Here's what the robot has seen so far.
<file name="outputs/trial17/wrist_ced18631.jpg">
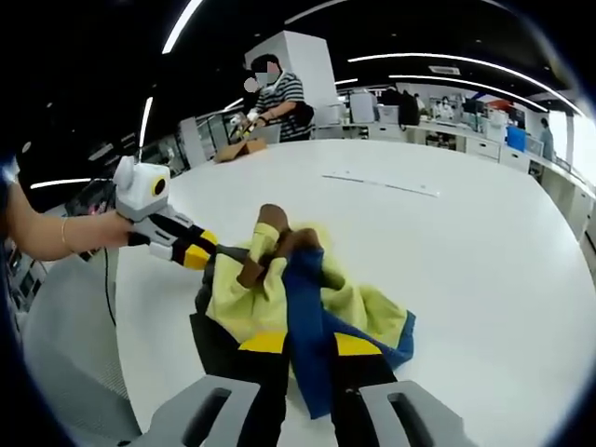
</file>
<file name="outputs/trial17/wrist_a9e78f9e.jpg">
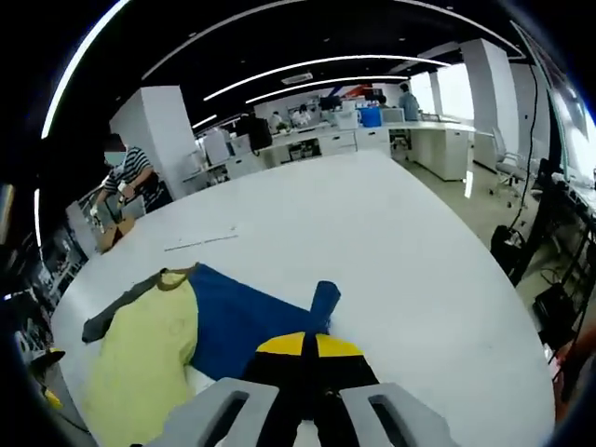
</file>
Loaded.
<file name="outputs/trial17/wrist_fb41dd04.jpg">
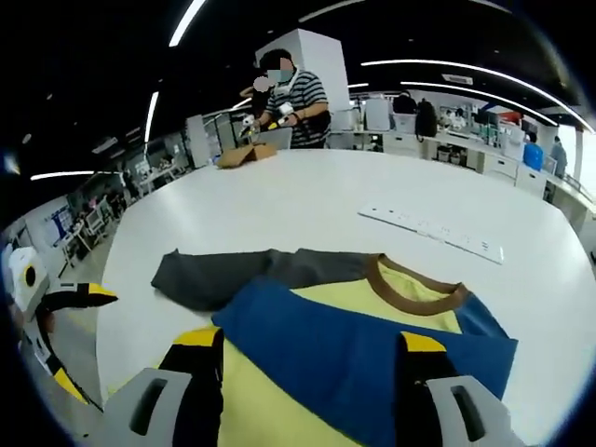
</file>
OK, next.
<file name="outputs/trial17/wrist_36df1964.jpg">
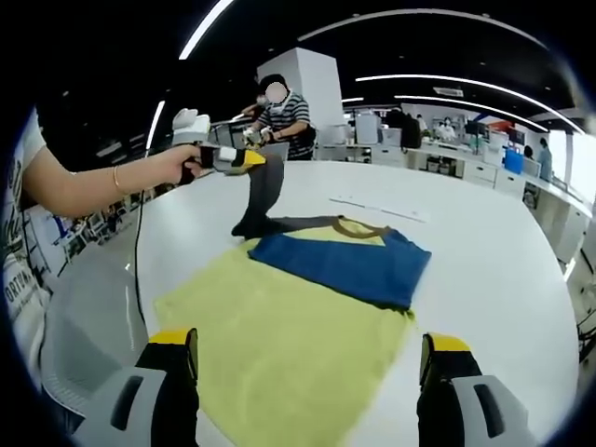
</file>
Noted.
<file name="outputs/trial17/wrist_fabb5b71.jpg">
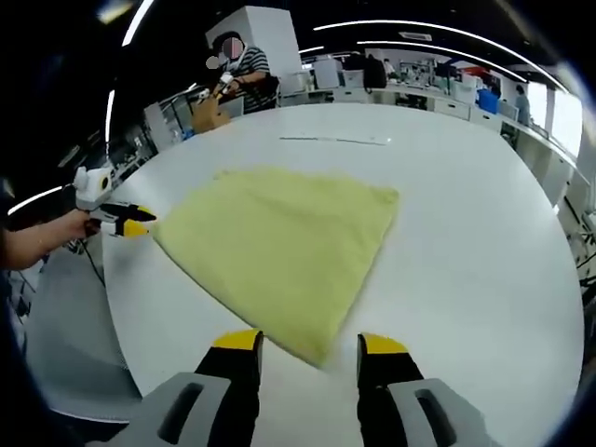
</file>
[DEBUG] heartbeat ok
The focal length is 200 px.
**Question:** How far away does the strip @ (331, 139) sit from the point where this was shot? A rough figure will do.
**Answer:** 42 centimeters.

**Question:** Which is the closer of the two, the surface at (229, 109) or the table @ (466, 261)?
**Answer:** The table @ (466, 261).

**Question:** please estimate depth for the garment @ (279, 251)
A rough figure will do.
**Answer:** 20 centimeters.

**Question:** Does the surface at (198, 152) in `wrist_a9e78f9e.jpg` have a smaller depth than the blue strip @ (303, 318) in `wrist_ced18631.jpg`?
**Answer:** No.

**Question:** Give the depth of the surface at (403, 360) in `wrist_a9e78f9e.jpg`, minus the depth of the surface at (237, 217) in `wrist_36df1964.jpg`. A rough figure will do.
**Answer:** -42 centimeters.

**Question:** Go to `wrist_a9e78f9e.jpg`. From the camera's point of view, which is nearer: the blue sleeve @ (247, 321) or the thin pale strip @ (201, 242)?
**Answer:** The blue sleeve.

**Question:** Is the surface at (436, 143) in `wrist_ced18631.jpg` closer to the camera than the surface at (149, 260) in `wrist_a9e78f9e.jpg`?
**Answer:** No.

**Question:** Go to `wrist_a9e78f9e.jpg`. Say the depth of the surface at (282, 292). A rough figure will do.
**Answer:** 26 centimeters.

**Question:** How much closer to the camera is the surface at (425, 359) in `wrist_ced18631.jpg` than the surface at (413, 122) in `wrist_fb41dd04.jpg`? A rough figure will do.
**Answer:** 149 centimeters.

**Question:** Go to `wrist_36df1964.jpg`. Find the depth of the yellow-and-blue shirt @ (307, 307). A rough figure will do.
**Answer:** 25 centimeters.

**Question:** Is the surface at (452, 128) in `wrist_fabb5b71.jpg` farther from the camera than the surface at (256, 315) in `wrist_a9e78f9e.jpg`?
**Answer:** Yes.

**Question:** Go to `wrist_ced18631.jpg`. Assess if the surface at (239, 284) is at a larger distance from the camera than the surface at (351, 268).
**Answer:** No.

